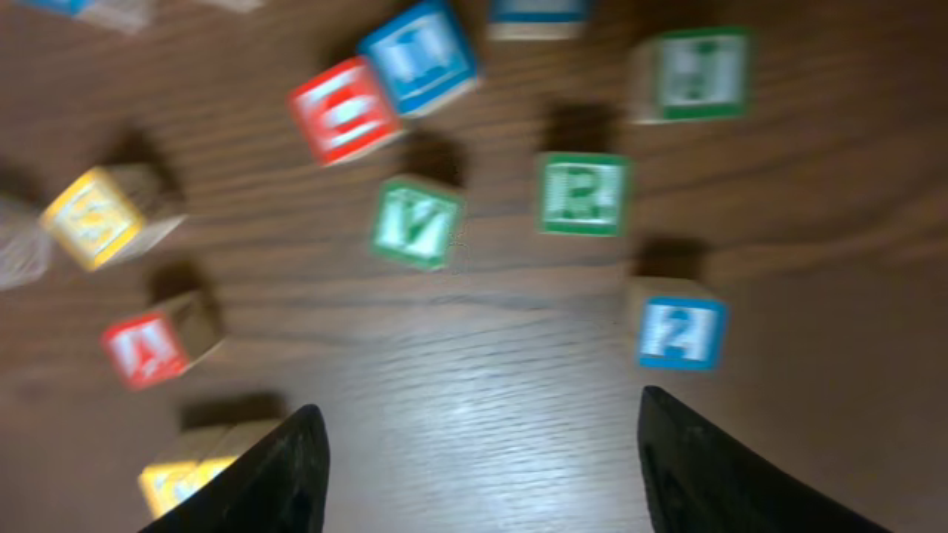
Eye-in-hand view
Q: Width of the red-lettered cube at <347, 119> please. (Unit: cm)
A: about 3.3 cm
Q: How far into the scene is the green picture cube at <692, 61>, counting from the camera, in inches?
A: about 6.5 in
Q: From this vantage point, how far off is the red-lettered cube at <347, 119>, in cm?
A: about 17.8 cm
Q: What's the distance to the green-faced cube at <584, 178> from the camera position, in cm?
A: about 17.8 cm
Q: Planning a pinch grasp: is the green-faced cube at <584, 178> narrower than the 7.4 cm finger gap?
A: yes
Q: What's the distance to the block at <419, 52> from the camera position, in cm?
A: about 17.0 cm
